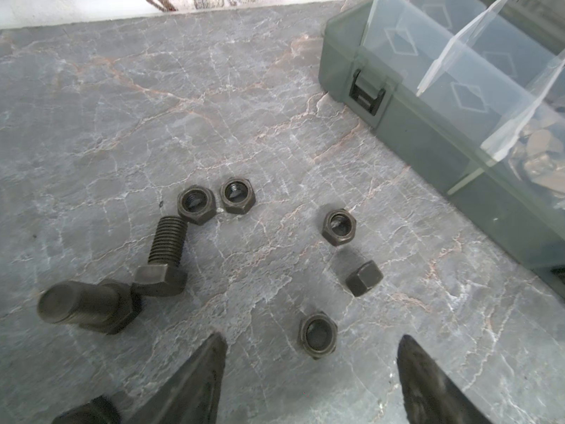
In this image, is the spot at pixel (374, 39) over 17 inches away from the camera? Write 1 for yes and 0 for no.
0
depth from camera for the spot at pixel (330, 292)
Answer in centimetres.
15.0
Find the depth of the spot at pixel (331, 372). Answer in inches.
5.3
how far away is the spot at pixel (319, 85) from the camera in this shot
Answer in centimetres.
21.5
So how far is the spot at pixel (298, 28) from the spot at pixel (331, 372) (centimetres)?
28.6
